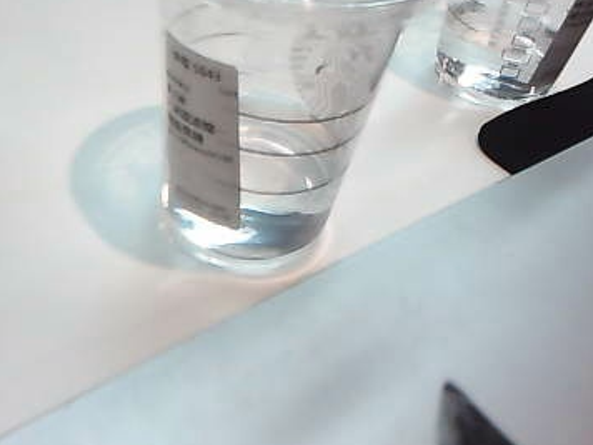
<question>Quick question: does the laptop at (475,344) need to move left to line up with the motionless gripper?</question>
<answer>yes</answer>
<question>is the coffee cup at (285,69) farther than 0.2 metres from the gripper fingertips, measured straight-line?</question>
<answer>no</answer>
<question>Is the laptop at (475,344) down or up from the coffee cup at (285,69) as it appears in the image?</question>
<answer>down</answer>
